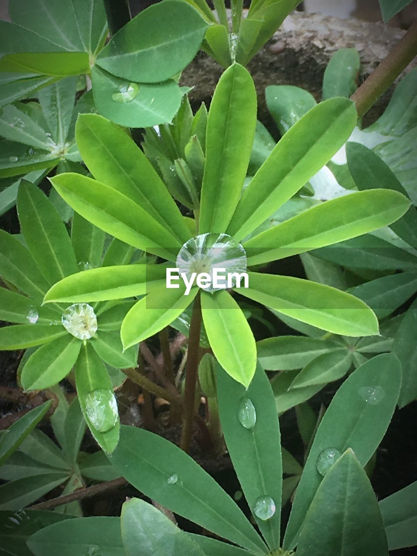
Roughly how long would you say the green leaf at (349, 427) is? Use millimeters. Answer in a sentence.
I'd say 55 millimeters.
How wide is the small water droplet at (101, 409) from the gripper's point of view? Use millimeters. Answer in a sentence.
I'd say 8 millimeters.
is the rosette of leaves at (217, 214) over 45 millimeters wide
Yes.
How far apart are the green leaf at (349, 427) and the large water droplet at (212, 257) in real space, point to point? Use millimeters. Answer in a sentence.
It's about 55 millimeters.
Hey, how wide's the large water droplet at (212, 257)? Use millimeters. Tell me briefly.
Best guess: 17 millimeters.
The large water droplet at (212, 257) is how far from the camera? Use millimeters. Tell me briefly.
165 millimeters or so.
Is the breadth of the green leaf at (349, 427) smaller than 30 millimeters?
Yes.
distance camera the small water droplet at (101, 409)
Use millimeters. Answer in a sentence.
Its depth is about 166 millimeters.
